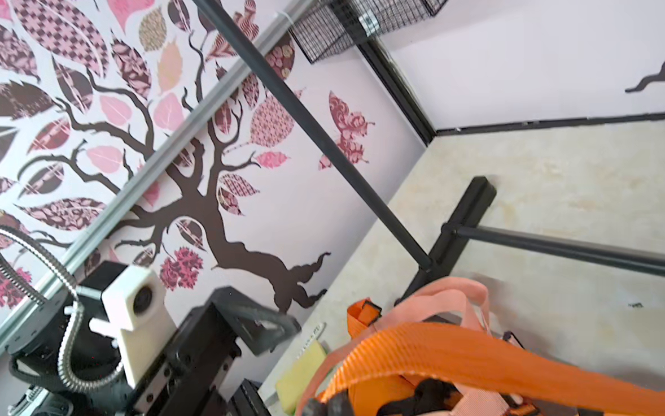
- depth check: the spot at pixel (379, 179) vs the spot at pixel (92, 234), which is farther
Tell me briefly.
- The spot at pixel (379, 179), by depth.
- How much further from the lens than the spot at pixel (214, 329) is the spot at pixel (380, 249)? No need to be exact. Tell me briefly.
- Roughly 20 inches.
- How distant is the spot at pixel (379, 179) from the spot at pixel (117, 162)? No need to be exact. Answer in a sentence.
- That's roughly 23 inches.
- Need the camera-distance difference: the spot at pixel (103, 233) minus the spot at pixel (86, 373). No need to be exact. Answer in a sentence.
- Depth difference is 14 inches.
